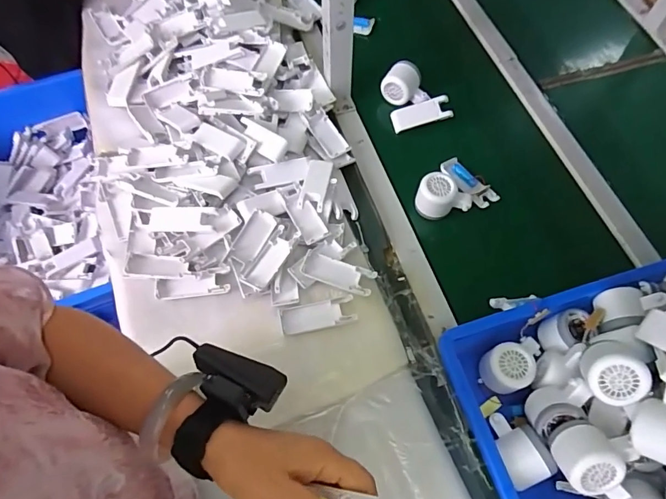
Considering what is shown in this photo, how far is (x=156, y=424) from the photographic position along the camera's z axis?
0.311 m

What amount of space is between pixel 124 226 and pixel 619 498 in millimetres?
722

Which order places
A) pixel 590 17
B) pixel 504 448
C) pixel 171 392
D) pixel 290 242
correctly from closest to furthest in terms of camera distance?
pixel 171 392
pixel 504 448
pixel 290 242
pixel 590 17

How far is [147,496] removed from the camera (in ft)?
0.965

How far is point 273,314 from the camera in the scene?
59.1 cm

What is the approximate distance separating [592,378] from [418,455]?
220 millimetres

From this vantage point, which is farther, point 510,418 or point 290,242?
point 290,242

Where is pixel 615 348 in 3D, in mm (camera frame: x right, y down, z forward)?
(305, 107, 455)

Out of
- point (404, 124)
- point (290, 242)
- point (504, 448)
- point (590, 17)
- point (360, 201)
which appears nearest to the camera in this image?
point (504, 448)

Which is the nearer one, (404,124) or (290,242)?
(290,242)

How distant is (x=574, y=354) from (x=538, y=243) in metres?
0.294

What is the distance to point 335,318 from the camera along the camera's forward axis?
0.592 meters

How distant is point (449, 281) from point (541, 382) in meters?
0.323

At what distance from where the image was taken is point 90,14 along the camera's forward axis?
2.912ft

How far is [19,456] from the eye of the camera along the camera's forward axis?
9.20 inches

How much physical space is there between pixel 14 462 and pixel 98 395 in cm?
10.9

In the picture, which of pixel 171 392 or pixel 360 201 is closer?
pixel 171 392

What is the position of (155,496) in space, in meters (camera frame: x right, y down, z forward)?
(-0.126, 0.176, 0.302)

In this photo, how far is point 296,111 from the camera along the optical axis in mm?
745

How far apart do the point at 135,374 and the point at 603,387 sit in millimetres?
451

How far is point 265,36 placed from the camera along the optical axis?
77.8cm

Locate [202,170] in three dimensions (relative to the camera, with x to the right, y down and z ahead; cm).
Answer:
(-19.3, -11.5, 65.5)

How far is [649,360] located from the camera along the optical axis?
0.460 m
